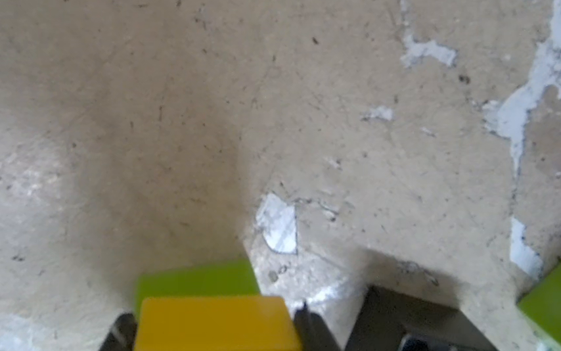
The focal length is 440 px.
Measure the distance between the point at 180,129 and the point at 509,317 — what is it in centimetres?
11.8

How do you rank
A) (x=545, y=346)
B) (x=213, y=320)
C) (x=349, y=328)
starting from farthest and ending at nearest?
(x=545, y=346) → (x=349, y=328) → (x=213, y=320)

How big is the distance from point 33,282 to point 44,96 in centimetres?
4.7

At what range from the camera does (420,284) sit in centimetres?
14.6

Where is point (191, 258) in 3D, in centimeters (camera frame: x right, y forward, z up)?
(-2.5, 12.4, -2.0)

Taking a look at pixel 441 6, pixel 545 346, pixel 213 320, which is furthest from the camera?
pixel 545 346

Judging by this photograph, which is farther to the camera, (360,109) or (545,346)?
(545,346)

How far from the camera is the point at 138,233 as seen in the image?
118mm

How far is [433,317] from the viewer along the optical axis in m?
0.14

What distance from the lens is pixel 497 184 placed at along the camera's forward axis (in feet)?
0.46

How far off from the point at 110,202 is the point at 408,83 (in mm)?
85

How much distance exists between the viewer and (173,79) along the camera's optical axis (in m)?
0.11

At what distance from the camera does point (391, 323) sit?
0.427 ft

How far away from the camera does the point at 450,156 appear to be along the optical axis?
134mm

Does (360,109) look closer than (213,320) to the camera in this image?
No

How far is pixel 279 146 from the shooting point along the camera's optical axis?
12.0 cm

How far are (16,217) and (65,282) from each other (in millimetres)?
21

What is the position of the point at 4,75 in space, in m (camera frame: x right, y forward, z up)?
(-0.066, 0.095, 0.022)

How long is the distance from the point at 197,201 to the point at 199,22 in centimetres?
4.4

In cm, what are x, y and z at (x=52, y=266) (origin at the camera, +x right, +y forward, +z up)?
(-6.0, 11.4, -2.2)

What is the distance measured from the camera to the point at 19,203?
0.350 feet

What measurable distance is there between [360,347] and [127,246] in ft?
0.23

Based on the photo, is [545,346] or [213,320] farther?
[545,346]
